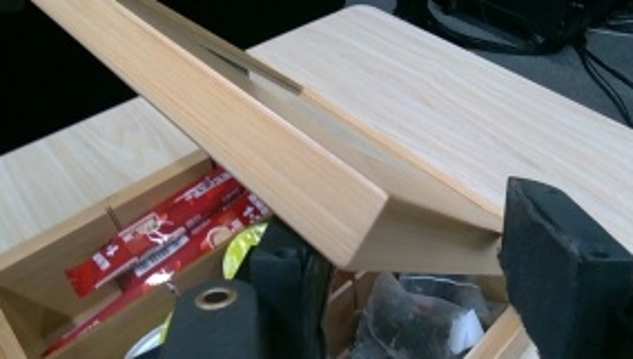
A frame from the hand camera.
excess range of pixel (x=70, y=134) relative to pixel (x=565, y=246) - 16 inches
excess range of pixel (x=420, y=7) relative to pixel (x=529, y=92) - 48 inches
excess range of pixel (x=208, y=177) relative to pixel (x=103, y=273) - 2 inches
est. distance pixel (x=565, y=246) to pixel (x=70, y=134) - 19 inches
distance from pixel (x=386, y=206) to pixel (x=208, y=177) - 10 inches
